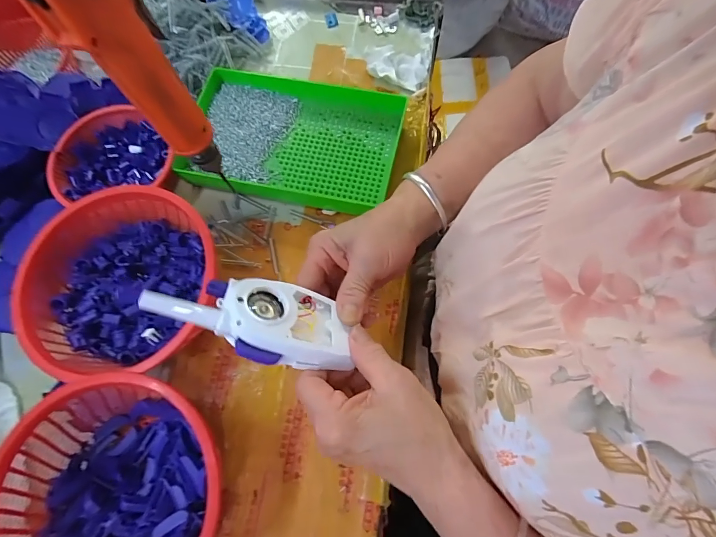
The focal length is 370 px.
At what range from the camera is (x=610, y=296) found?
18.5cm

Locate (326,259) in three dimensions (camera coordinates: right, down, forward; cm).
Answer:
(-2.7, -0.7, 30.9)

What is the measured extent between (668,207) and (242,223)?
377mm

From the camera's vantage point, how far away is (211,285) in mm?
262

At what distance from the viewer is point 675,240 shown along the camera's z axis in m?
0.165

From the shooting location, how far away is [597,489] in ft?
0.561

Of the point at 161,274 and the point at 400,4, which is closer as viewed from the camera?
the point at 161,274

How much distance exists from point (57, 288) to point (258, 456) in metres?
0.260

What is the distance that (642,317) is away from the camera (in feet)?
0.555

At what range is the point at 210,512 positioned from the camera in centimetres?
26.7

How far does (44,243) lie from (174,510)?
0.272 m

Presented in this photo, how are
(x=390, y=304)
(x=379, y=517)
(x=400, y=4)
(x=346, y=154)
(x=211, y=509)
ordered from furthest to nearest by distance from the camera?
(x=400, y=4) → (x=346, y=154) → (x=390, y=304) → (x=379, y=517) → (x=211, y=509)

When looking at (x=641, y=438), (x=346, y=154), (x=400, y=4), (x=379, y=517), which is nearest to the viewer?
(x=641, y=438)

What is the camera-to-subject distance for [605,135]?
0.657ft

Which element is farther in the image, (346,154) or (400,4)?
(400,4)

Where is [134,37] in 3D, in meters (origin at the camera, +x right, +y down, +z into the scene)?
(-0.119, -0.123, 0.195)

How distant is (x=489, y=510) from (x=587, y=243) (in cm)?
16.7

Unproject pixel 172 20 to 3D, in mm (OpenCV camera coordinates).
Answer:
(-221, -296, 439)

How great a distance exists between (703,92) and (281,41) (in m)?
0.486

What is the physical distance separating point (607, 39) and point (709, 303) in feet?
0.578

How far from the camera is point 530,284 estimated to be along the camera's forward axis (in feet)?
0.722

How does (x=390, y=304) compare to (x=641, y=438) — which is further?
(x=390, y=304)

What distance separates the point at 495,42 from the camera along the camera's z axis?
51.52 inches
